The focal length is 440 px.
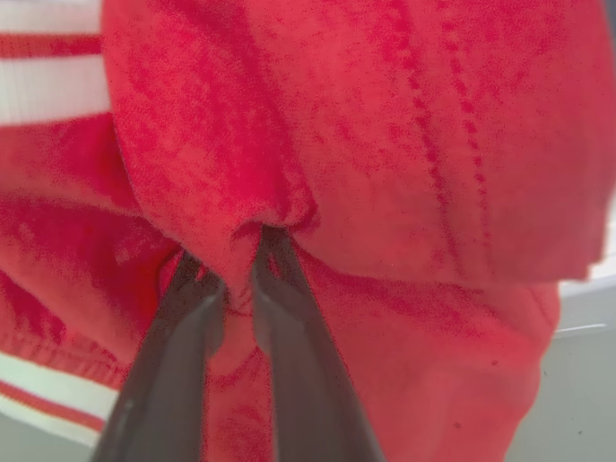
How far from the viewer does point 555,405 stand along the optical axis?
0.41 m

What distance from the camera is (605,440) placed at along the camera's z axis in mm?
407

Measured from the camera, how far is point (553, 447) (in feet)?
1.31

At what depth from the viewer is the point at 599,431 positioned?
1.344ft

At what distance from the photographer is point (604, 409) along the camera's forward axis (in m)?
0.42

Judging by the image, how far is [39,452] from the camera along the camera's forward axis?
0.35m

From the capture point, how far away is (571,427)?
16.08 inches
